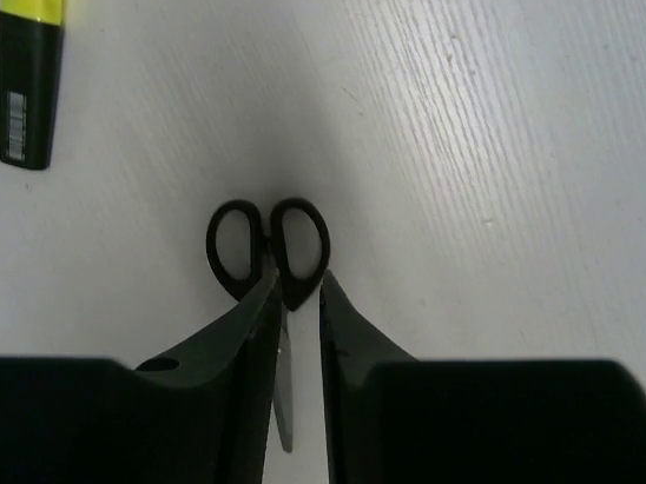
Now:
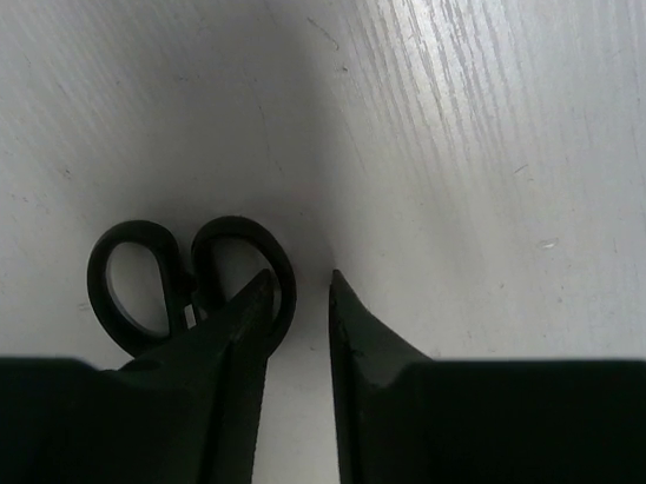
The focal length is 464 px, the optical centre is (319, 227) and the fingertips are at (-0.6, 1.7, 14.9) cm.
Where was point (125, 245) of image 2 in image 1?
[231, 213]
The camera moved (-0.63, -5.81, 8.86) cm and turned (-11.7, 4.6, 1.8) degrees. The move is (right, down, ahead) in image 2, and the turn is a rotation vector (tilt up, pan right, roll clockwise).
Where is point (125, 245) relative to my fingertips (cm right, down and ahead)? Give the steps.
Same point in image 1: (231, 213)
Lens distortion: small
Corrected for the turn = (231, 213) rotated by (11.7, -4.6, -1.8) degrees = (187, 119)
Shift in y = 119 - 245 = -126 px
Pixels from centre = 119 - 227 = -108 px
Depth = (focal length * move down - pixels from centre * move ahead) / shift = (464 * (-5.81) - (-108) * 8.86) / (-126) = (-2695.84 - (-956.88)) / (-126) = -1738.96 / (-126) = 13.8 cm
Right of the camera = (x - centre x) * depth / focal length = (125 - 319) * 13.8 / 464 = -5.8 cm
Down from the camera = (y - centre y) * depth / focal length = (245 - 227) * 13.8 / 464 = 0.5 cm
From the fingertips = (right, down, depth) - fingertips = (-5.8, 0.5, 13.8) - (-0.6, 1.7, 14.9) = (-5.2, -1.2, -1.1) cm
Is that point where the fingertips would close? no
